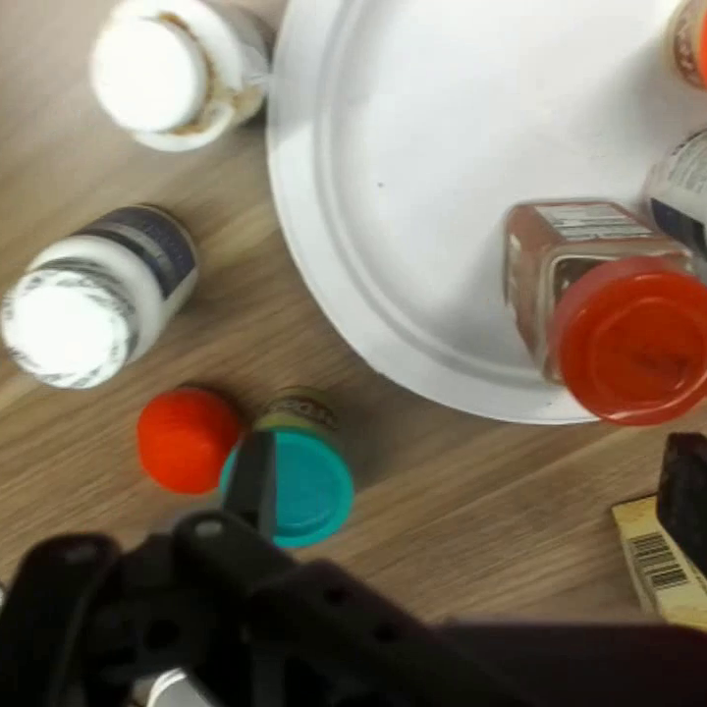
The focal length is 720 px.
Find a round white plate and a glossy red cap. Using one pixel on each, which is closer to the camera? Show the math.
Round white plate: pixel (461, 106), depth ≈ 26.5 cm
Glossy red cap: pixel (639, 340), depth ≈ 18.0 cm
Compare the depths: 18.0 < 26.5
Closer to the camera: glossy red cap
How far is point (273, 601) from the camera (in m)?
0.091
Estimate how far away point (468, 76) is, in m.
0.261
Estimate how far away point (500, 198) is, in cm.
27.8
